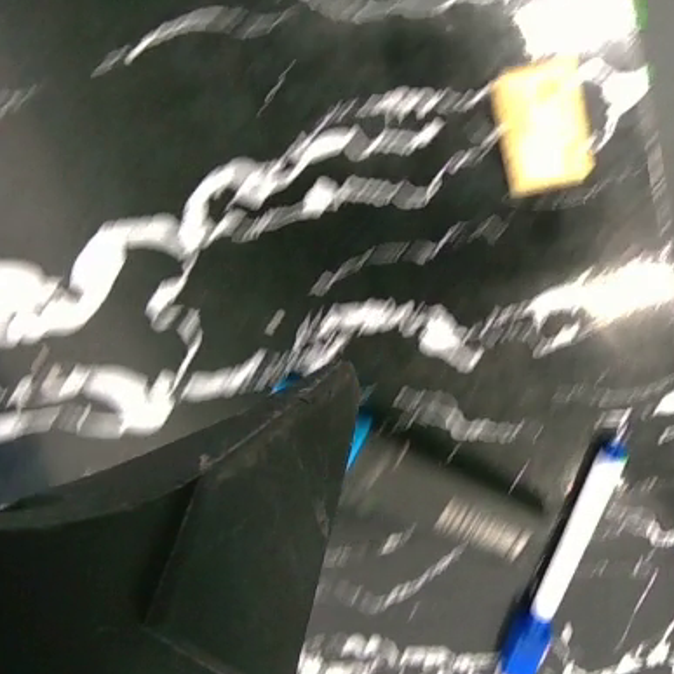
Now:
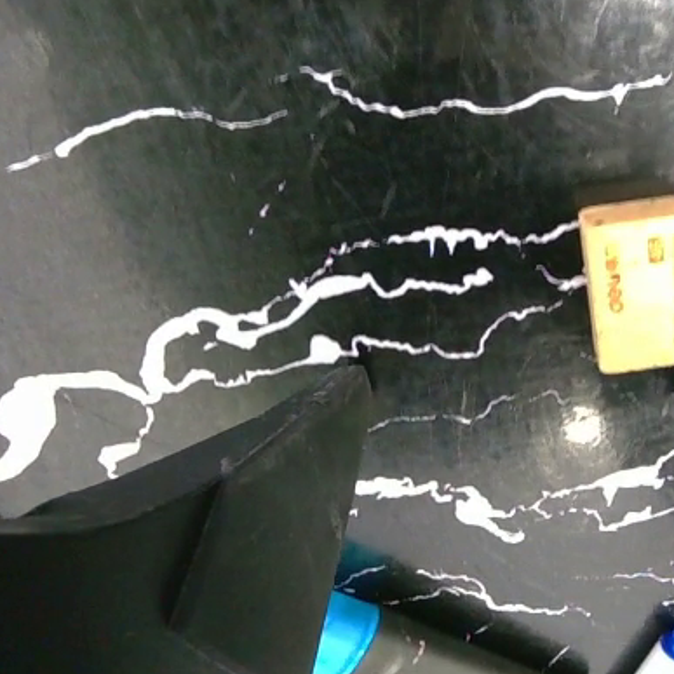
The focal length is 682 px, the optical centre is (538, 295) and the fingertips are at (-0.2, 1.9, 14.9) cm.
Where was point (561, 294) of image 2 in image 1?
[483, 149]
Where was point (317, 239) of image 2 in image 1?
[308, 114]
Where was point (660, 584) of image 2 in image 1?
[592, 402]
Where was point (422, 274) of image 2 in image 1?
[381, 140]
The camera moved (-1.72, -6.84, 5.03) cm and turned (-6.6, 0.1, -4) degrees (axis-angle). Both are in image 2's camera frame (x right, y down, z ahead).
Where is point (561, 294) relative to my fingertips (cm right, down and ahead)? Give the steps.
Same point in image 1: (483, 149)
Lens distortion: small
Without the rotation = (483, 149) rotated by (6.6, -0.1, 4) degrees = (493, 61)
Parallax in y = 61 − 294 = -233 px
Pixels from centre = 61 − 295 = -234 px
Depth = (focal length × move down − pixels from centre × move ahead) ÷ parallax = (682 × (-6.84) − (-234) × 5.03) ÷ (-233) = (-4664.88 − (-1177.02)) ÷ (-233) = -3487.86 ÷ (-233) = 15.0 cm
Right of the camera = (x − centre x) × depth ÷ focal length = (561 − 538) × 15.0 ÷ 682 = 0.5 cm
Down from the camera = (y − centre y) × depth ÷ focal length = (294 − 295) × 15.0 ÷ 682 = 0.0 cm
From the fingertips = (right, down, depth) − fingertips = (0.5, 0.0, 15.0) − (-0.2, 1.9, 14.9) = (0.7, -1.9, 0.1) cm
Between the fingers? maybe
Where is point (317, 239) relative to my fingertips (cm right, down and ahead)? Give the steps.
Same point in image 1: (308, 114)
Lens distortion: small
Without the rotation = (308, 114) rotated by (6.6, -0.1, 4) degrees = (314, 10)
Parallax in y = 10 − 239 = -229 px
Pixels from centre = 10 − 295 = -285 px
Depth = (focal length × move down − pixels from centre × move ahead) ÷ parallax = (682 × (-6.84) − (-285) × 5.03) ÷ (-229) = (-4664.88 − (-1433.55)) ÷ (-229) = -3231.33 ÷ (-229) = 14.1 cm
Right of the camera = (x − centre x) × depth ÷ focal length = (317 − 538) × 14.1 ÷ 682 = -4.6 cm
Down from the camera = (y − centre y) × depth ÷ focal length = (239 − 295) × 14.1 ÷ 682 = -1.2 cm
From the fingertips = (right, down, depth) − fingertips = (-4.6, -1.2, 14.1) − (-0.2, 1.9, 14.9) = (-4.4, -3.1, -0.8) cm
Between the fingers? no
